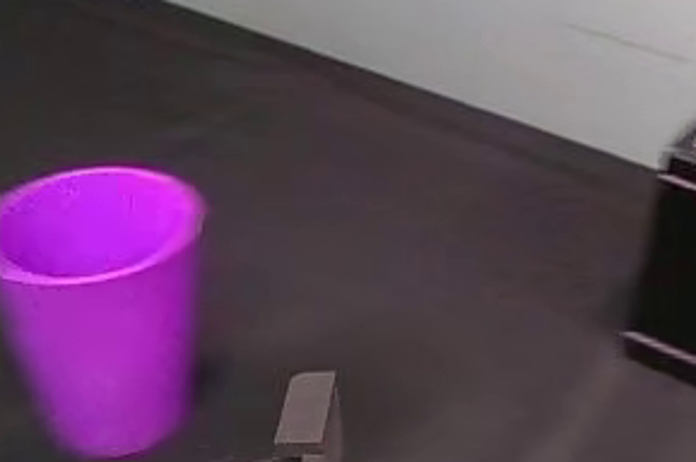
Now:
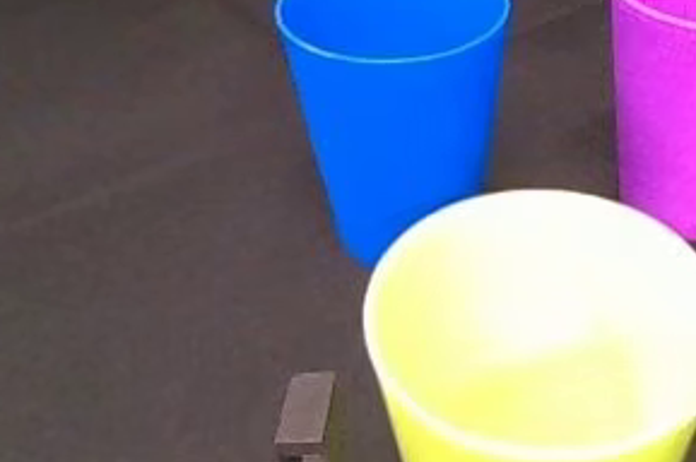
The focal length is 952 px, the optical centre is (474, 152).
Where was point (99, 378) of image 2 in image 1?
out of view
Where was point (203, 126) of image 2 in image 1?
out of view
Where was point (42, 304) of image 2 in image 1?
out of view
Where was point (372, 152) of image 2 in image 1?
out of view
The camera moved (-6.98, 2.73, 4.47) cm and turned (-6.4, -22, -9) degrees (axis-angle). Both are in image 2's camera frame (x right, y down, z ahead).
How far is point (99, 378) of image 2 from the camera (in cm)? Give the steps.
Same point in image 1: out of view, so can't triangulate
Depth ≈ 25.7 cm
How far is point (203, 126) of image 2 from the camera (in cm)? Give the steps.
Same point in image 1: out of view, so can't triangulate
Depth ≈ 35.4 cm
